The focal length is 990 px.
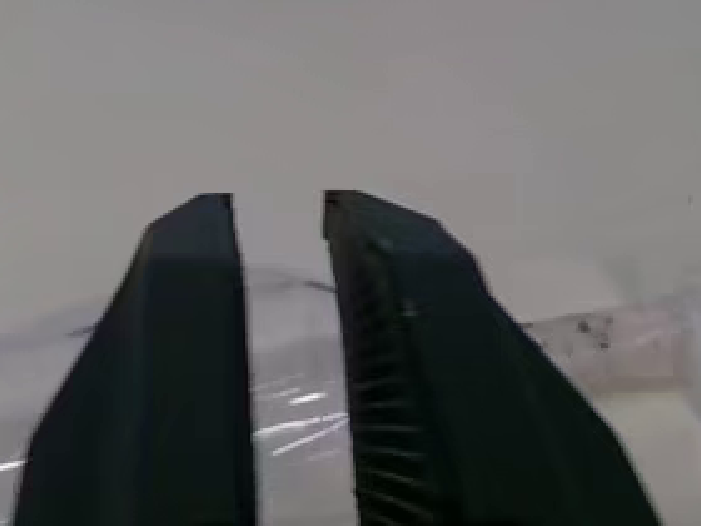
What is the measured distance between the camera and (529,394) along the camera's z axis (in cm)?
7.3

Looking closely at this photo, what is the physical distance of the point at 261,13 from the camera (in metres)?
0.345

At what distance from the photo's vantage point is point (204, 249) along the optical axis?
2.98 inches

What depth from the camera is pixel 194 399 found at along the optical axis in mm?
64

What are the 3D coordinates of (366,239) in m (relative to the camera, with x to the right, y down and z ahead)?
(0.001, -0.002, 0.083)

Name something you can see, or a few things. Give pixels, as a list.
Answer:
- small clear stemmed wine glass (299, 399)

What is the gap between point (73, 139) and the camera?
29.3 centimetres

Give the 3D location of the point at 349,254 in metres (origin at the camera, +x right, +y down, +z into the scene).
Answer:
(0.000, -0.001, 0.085)

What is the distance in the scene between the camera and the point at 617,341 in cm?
26.6

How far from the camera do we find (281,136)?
0.997 feet

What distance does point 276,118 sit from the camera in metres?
0.309
